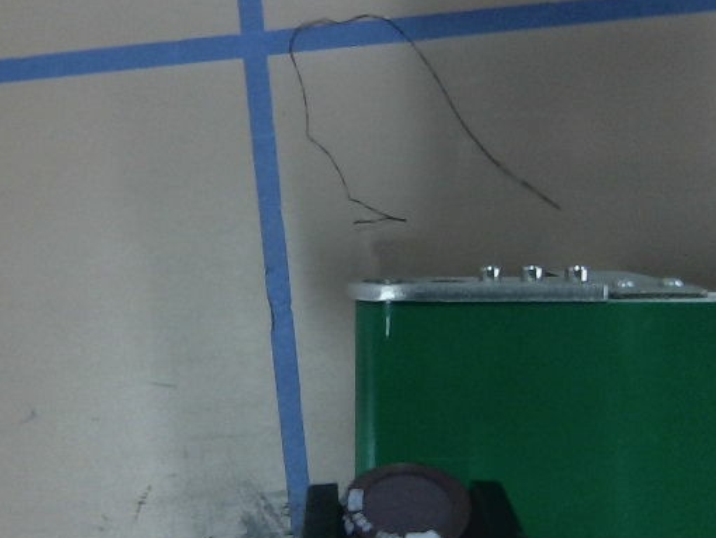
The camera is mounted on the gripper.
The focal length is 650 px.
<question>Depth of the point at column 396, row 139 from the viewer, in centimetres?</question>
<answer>27.6cm.</answer>
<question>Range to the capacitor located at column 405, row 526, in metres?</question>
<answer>0.133m.</answer>
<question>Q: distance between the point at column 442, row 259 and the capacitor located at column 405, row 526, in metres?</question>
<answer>0.159m.</answer>
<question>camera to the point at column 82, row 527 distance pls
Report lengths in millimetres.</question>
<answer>285mm.</answer>
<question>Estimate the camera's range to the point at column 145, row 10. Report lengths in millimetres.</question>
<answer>272mm.</answer>
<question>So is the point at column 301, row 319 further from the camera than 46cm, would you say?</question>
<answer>No.</answer>
